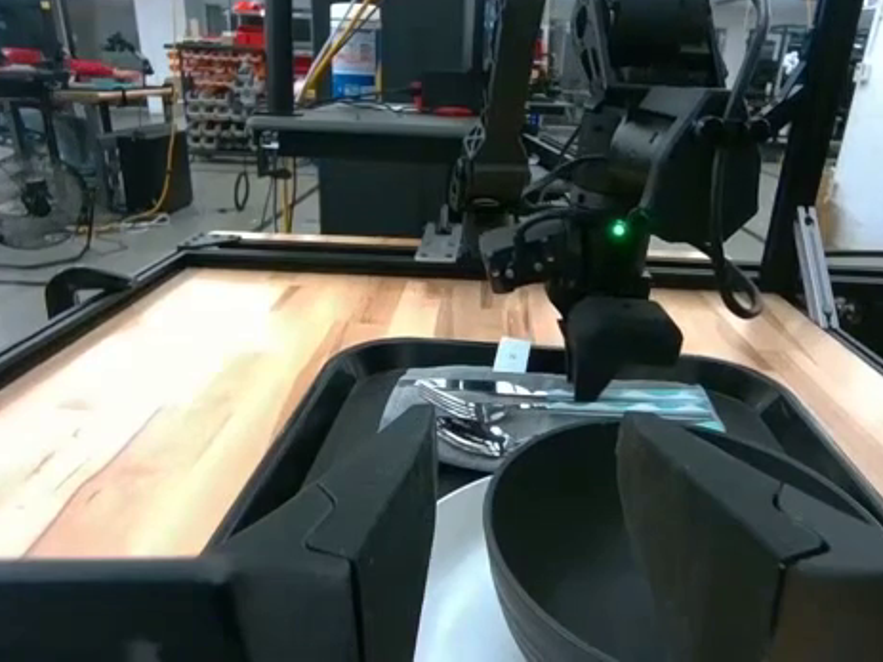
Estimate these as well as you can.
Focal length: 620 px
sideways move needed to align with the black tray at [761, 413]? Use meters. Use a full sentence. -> Laterally, the black tray at [761, 413] lies away from the gripper tips by 0.218 meters to the right.
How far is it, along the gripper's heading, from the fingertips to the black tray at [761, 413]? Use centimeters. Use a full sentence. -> The gripper's remaining advance to be level with the black tray at [761, 413] is 34.0 centimeters.
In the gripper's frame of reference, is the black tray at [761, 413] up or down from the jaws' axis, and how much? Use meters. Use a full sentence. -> The up/down move of the end effector in its own frame that lines it up with the black tray at [761, 413] is 0.177 meters down.
